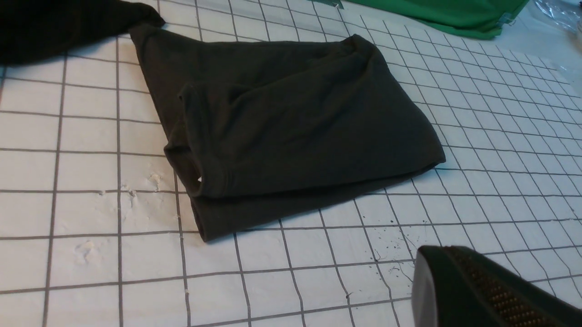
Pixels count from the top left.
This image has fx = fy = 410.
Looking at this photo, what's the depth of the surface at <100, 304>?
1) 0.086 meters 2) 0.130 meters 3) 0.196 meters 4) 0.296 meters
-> 4
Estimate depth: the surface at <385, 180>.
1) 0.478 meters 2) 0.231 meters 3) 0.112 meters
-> 1
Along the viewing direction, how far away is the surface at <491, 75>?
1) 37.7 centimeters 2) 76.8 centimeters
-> 2
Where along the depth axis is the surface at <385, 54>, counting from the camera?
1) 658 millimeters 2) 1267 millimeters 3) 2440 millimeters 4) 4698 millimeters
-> 1
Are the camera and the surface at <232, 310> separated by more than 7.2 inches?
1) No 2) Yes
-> 2
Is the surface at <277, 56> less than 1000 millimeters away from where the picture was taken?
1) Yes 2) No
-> 1
